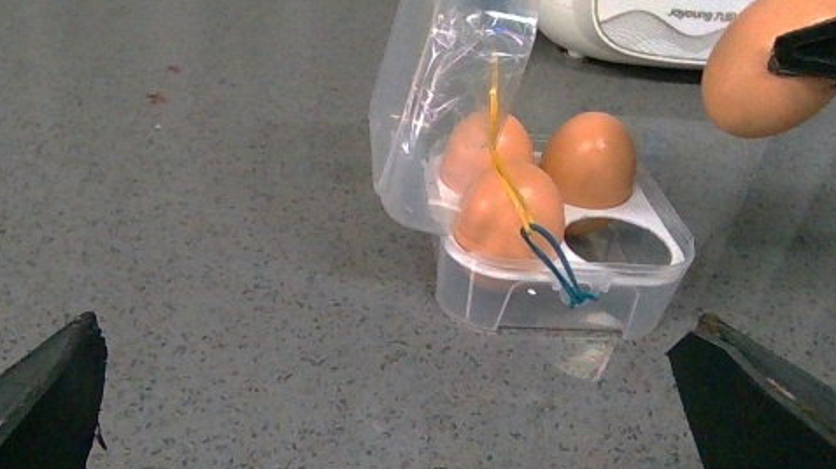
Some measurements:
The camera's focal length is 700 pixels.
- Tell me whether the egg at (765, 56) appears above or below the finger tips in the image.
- In the image, the egg at (765, 56) is above the finger tips.
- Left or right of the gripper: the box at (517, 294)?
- I'm going with right.
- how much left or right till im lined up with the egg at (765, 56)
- Roughly 0.139 m to the right for the egg at (765, 56).
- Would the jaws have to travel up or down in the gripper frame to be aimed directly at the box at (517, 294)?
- For pointing at the box at (517, 294), the required vertical shift in the gripper's frame is down.
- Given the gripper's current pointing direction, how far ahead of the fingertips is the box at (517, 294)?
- Around 0.134 m forward.
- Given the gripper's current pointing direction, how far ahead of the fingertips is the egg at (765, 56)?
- 0.148 m along the approach axis.
